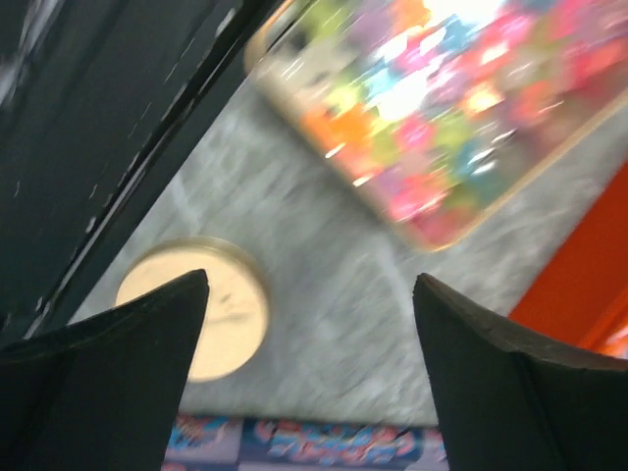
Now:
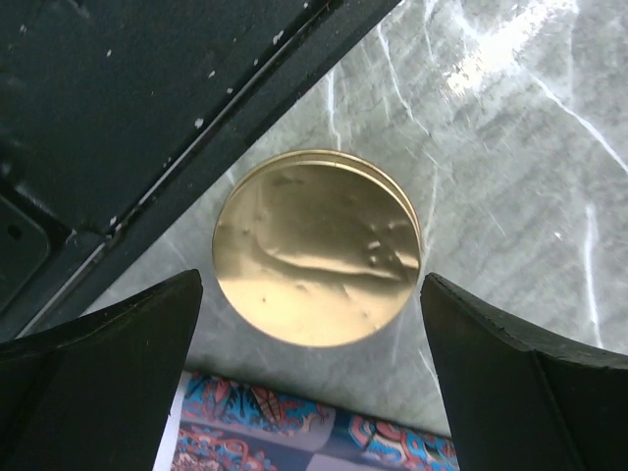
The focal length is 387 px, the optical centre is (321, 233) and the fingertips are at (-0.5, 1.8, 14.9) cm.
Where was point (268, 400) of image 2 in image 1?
[187, 422]
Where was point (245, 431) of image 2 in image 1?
[174, 454]
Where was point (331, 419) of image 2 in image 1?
[239, 427]
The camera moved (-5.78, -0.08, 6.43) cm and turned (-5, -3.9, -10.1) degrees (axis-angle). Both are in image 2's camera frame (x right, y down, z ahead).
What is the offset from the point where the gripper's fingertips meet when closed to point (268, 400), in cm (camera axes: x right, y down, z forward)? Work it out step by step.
In image 1: (187, 422)
Lens distortion: small
Corrected for the turn = (187, 422) rotated by (5, 3.9, 10.1) degrees = (194, 356)
Shift in x = 194 - 268 = -74 px
Pixels from centre = 194 - 321 = -127 px
Depth = (focal length × move right - pixels from centre × move ahead) / shift = (387 × (-5.78) - (-127) × 6.43) / (-74) = (-2236.86 - (-816.61)) / (-74) = -1420.25 / (-74) = 19.2 cm
Right of the camera = (x - centre x) × depth / focal length = (268 - 321) × 19.2 / 387 = -2.6 cm
Down from the camera = (y - centre y) × depth / focal length = (400 - 233) × 19.2 / 387 = 8.3 cm
From the fingertips = (right, down, depth) - fingertips = (-2.6, 8.3, 19.2) - (-0.5, 1.8, 14.9) = (-2.1, 6.5, 4.3) cm
Between the fingers? no
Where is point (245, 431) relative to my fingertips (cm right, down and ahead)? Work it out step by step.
In image 1: (174, 454)
Lens distortion: small
Corrected for the turn = (174, 454) rotated by (5, 3.9, 10.1) degrees = (178, 382)
Shift in x = 178 - 245 = -67 px
Pixels from centre = 178 - 321 = -143 px
Depth = (focal length × move right - pixels from centre × move ahead) / shift = (387 × (-5.78) - (-143) × 6.43) / (-67) = (-2236.86 - (-919.49)) / (-67) = -1317.37 / (-67) = 19.7 cm
Right of the camera = (x - centre x) × depth / focal length = (245 - 321) × 19.7 / 387 = -3.9 cm
Down from the camera = (y - centre y) × depth / focal length = (431 - 233) × 19.7 / 387 = 10.1 cm
From the fingertips = (right, down, depth) - fingertips = (-3.9, 10.1, 19.7) - (-0.5, 1.8, 14.9) = (-3.4, 8.3, 4.8) cm
Between the fingers? no
